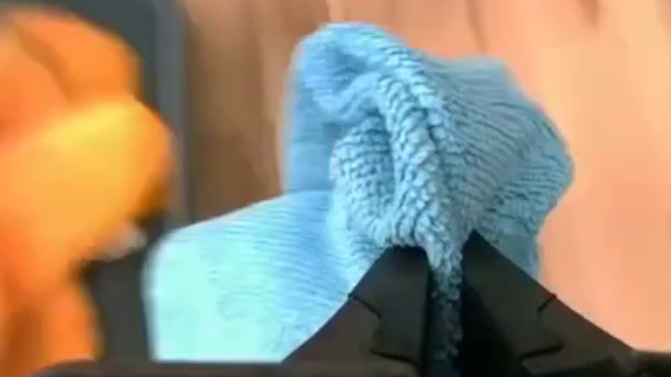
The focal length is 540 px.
[request] Point (x=61, y=338) closer than 0.2 m to the lens?
A) No
B) Yes
[reply] A)
[request] Say which is more distant from the camera: point (x=414, y=255) or point (x=668, y=313).
A) point (x=668, y=313)
B) point (x=414, y=255)
[reply] A)
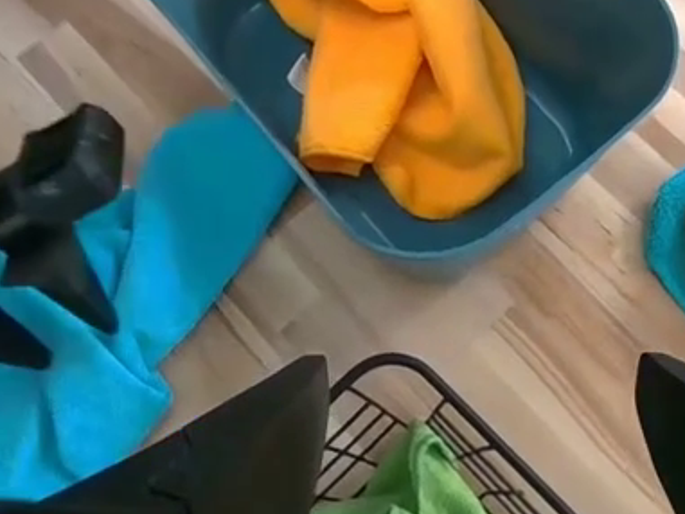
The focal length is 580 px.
[request] Point (x=234, y=421) closer than 0.2 m to the lens?
A) Yes
B) No
[reply] A)
[request] Say which is more distant from the camera: point (x=53, y=250) or point (x=74, y=453).
A) point (x=74, y=453)
B) point (x=53, y=250)
[reply] A)
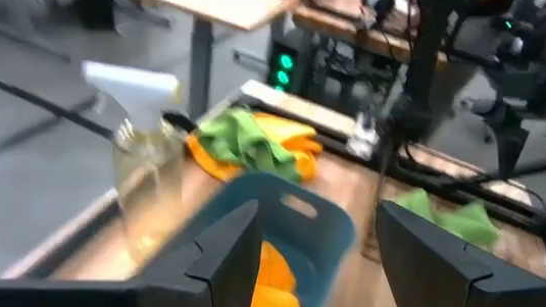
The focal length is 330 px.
[request] Point (x=219, y=174) closer than 0.35 m to the lens?
A) No
B) Yes
[reply] A)
[request] Say which is more distant from the camera: point (x=388, y=227) or point (x=473, y=175).
A) point (x=388, y=227)
B) point (x=473, y=175)
[reply] B)
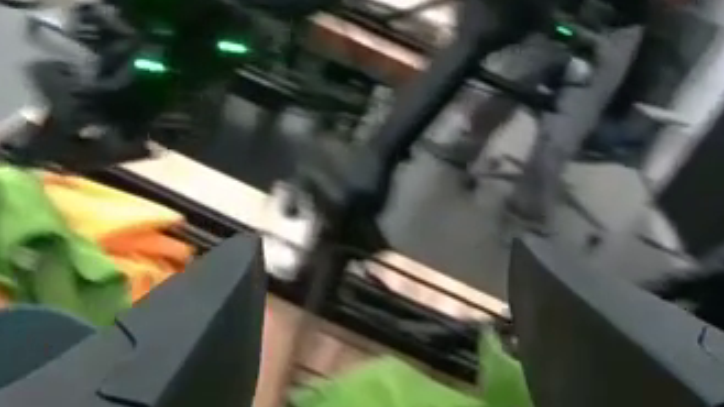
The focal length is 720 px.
[request] Point (x=93, y=113) closer than 0.35 m to the lens?
A) Yes
B) No
[reply] B)
[request] Say which is more distant from the camera: point (x=221, y=306) or point (x=483, y=9).
A) point (x=483, y=9)
B) point (x=221, y=306)
[reply] A)
